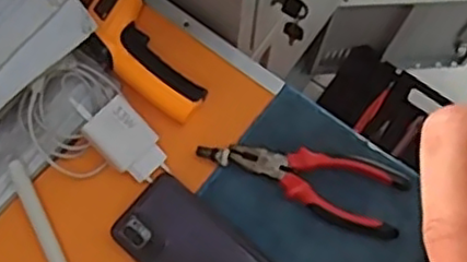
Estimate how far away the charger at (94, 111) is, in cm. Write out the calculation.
Edges: (51, 68), (145, 182)
Actual size across the view ≈ 13.4 cm
Size in pixels = √((145 - 51)² + (182 - 68)²) = 148 px
Focal length ≈ 710 px
Distance from the camera = focal length × actual size / size in pixels = 710 × 13.4 / 148 = 64.3 cm
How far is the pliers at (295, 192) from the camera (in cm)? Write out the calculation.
Edges: (196, 149), (397, 235)
Actual size across the view ≈ 19.4 cm
Size in pixels = √((397 - 196)² + (235 - 149)²) = 219 px
Distance from the camera = focal length × actual size / size in pixels = 710 × 19.4 / 219 = 62.9 cm
